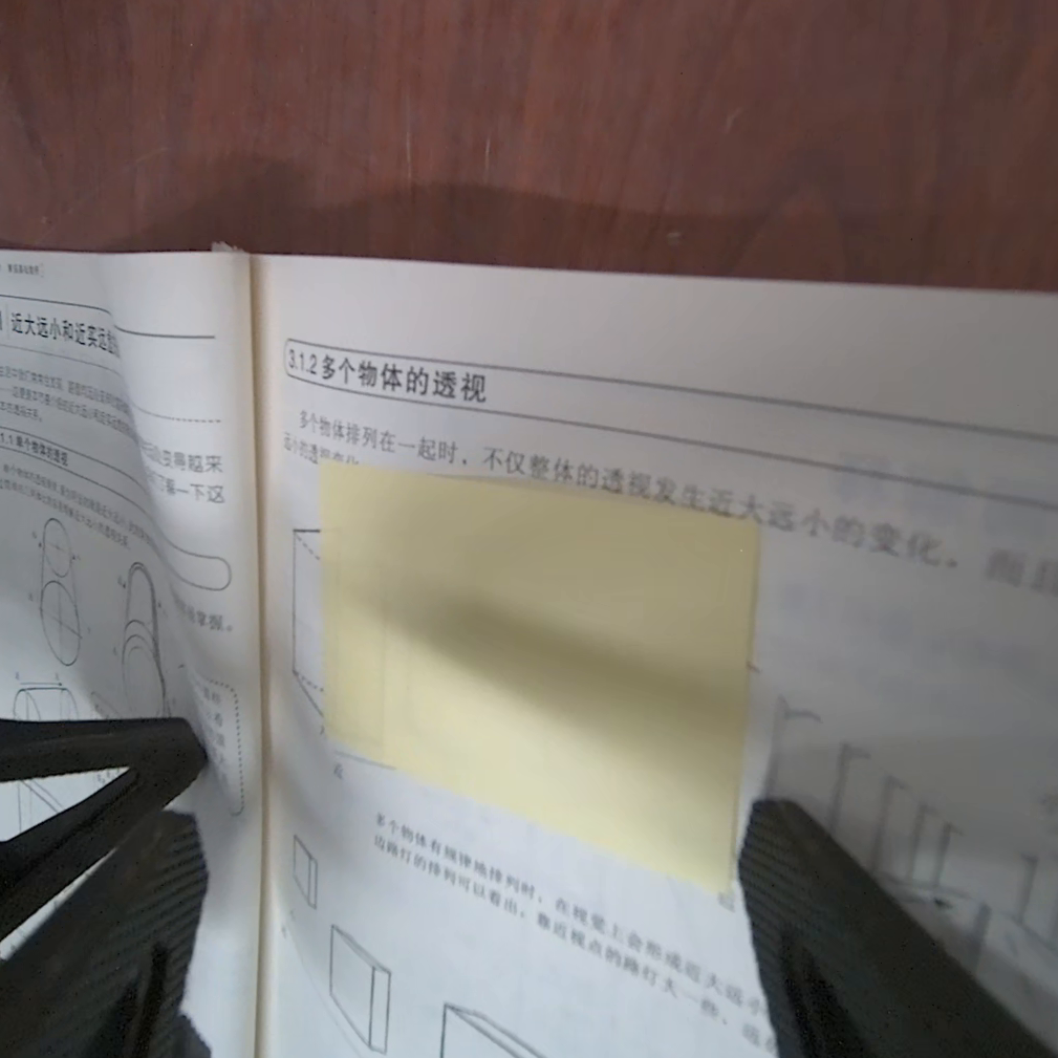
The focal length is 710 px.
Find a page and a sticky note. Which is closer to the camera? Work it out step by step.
Page: pixel (114, 619), depth ≈ 20.8 cm
Sticky note: pixel (534, 623), depth ≈ 11.8 cm
Compare the depths: 11.8 < 20.8
Closer to the camera: sticky note
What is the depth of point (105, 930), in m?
0.071
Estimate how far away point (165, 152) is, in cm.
17.7
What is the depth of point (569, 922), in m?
0.121
